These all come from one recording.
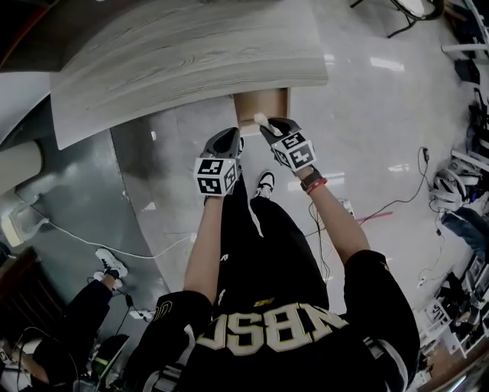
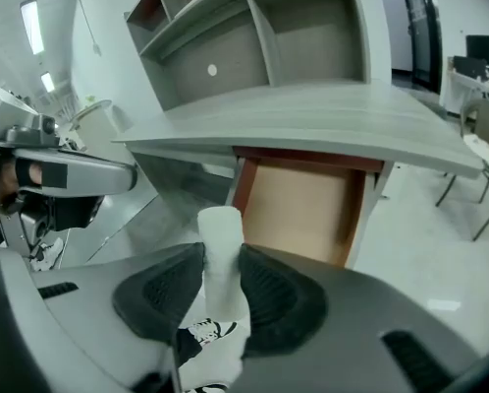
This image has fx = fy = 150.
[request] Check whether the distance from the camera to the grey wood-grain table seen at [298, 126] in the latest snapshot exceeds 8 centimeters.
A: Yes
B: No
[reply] A
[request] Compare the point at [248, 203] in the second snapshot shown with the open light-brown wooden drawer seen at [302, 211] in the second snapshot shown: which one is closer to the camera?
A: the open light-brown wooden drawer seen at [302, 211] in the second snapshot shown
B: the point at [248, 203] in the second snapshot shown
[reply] A
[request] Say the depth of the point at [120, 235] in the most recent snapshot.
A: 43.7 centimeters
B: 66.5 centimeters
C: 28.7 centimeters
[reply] B
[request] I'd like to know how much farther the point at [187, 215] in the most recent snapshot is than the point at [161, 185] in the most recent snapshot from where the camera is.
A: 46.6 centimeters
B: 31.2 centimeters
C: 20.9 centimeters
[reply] C
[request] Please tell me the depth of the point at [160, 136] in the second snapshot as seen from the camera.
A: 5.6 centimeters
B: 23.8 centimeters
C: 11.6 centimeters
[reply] B
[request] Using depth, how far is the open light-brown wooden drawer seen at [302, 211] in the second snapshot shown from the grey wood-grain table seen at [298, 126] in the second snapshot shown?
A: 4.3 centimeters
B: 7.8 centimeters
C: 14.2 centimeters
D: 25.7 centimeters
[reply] C
